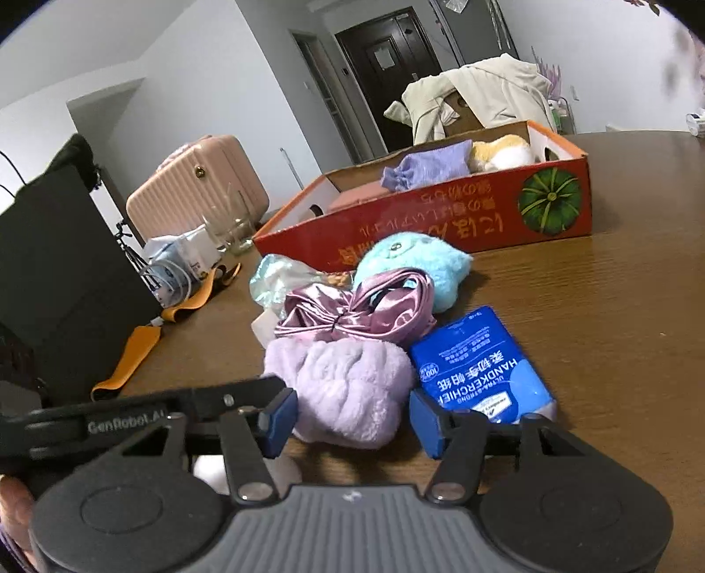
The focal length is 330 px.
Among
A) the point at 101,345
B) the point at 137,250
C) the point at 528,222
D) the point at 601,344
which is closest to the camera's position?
the point at 601,344

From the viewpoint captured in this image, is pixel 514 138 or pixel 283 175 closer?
pixel 514 138

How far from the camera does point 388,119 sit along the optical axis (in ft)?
13.254

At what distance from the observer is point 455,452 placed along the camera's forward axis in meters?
0.073

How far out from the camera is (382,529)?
45 mm

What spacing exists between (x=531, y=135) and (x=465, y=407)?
15.81 inches

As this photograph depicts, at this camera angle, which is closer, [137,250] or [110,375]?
[110,375]

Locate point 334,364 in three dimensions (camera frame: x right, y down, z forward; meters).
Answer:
(-0.009, 0.021, 0.151)

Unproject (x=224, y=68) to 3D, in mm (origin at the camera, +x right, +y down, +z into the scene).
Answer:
(-1155, -2238, 2132)

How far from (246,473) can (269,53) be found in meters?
3.193

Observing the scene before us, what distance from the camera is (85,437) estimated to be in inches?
3.46

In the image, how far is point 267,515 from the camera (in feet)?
0.156

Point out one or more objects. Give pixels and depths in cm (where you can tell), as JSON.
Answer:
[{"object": "blue handkerchief pack", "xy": [480, 370], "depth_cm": 14.6}, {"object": "red cardboard box", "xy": [441, 220], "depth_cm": 25.9}, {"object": "light-blue plush", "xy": [417, 265]}, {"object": "yellow-and-white plush toy", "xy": [502, 152], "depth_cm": 32.0}, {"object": "purple pouch", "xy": [423, 169], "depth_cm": 38.3}]

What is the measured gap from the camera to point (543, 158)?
1.040 ft

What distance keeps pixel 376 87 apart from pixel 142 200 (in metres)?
4.410

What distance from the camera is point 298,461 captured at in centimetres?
17.8

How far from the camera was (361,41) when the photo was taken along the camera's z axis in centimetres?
331.2

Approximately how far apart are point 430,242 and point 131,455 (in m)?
0.233
